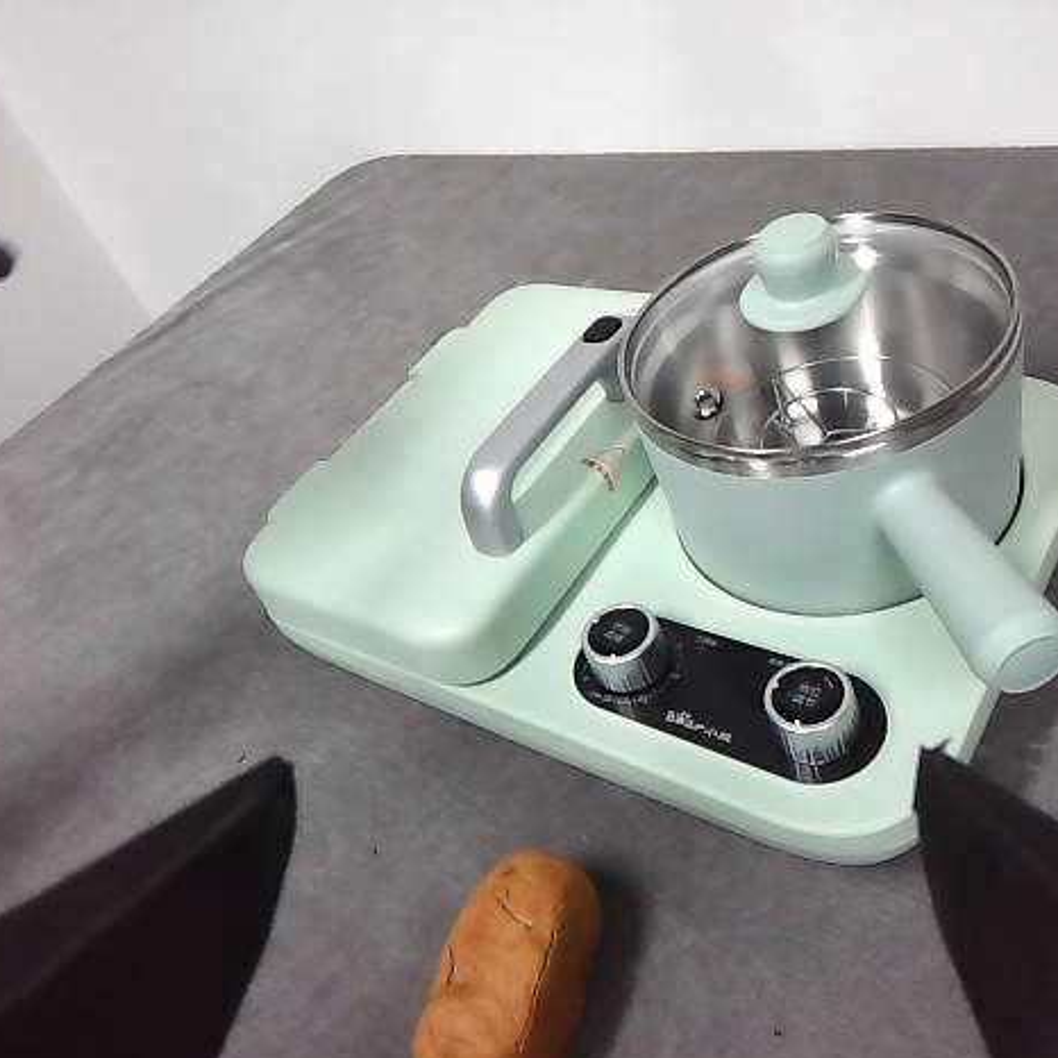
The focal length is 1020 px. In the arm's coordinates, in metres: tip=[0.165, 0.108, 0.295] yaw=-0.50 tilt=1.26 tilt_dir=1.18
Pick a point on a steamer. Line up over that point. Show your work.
Steamer: pixel (838, 464)
Spot straight below the gripper: below the picture
Error right in the picture ~ 0.044 m
Error up in the picture ~ 0.220 m
Picture right, in the arm's axes = (cos(yaw), sin(yaw)) = (cos(-0.50), sin(-0.50)) = (0.878, -0.479)
Picture up, in the arm's axes = (-sin(yaw), cos(yaw)) = (0.479, 0.878)
Move = error right * picture right + error up * picture up = 0.044 * (0.878, -0.479) + 0.220 * (0.479, 0.878) = (0.144, 0.172) m
New position = tip + move = (0.165, 0.108) + (0.144, 0.172) = (0.309, 0.280) m
Distance to move = sqrt(0.144**2 + 0.172**2) = 0.224 m
Lined up to begin with (within 0.02 m)? 0.224 >= 0.02, so no
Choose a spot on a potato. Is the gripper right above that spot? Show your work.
Potato: pixel (511, 966)
Spot straight below the gripper: below the picture
Error right in the picture ~ -0.109 m
Error up in the picture ~ 0.107 m
Picture right, in the arm's axes = (cos(yaw), sin(yaw)) = (cos(-0.50), sin(-0.50)) = (0.878, -0.479)
Picture up, in the arm's axes = (-sin(yaw), cos(yaw)) = (0.479, 0.878)
Move = error right * picture right + error up * picture up = -0.109 * (0.878, -0.479) + 0.107 * (0.479, 0.878) = (-0.044, 0.146) m
New position = tip + move = (0.165, 0.108) + (-0.044, 0.146) = (0.121, 0.254) m
Distance to move = sqrt((-0.044)**2 + 0.146**2) = 0.152 m
Lined up (within 0.02 m)? 0.152 >= 0.02, so no
